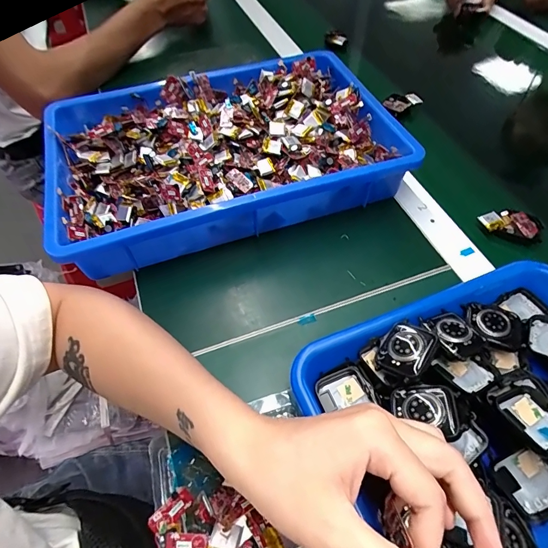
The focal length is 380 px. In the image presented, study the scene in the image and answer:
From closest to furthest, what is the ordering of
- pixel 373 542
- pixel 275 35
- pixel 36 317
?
pixel 373 542, pixel 36 317, pixel 275 35

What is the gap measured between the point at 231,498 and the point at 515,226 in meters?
0.375

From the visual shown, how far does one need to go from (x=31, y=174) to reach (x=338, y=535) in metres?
0.956

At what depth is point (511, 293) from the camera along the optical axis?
1.055 ft

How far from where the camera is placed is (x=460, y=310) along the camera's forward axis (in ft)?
1.016

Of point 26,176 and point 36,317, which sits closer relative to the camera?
point 36,317

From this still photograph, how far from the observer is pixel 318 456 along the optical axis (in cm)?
18.5

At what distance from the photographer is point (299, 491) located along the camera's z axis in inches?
6.97

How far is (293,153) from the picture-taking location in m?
0.418

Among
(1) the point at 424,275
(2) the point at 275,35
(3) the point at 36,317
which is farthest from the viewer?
(2) the point at 275,35

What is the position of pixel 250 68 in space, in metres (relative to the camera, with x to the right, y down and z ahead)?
(-0.030, -0.270, 0.501)

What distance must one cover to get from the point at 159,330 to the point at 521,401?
258 millimetres

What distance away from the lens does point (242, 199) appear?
0.344 metres

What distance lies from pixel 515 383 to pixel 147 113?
1.599 ft

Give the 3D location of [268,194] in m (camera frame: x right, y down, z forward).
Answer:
(-0.005, -0.072, 0.344)

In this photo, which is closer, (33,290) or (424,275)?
(33,290)

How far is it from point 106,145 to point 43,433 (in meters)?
0.626

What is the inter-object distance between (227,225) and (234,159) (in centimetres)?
9.4

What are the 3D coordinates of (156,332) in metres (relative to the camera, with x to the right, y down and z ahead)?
(-0.088, 0.043, 0.283)

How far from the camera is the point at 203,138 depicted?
457 millimetres

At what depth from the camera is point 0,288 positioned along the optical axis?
0.274m

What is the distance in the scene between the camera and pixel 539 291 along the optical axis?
1.037ft

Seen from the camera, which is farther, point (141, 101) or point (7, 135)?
point (7, 135)
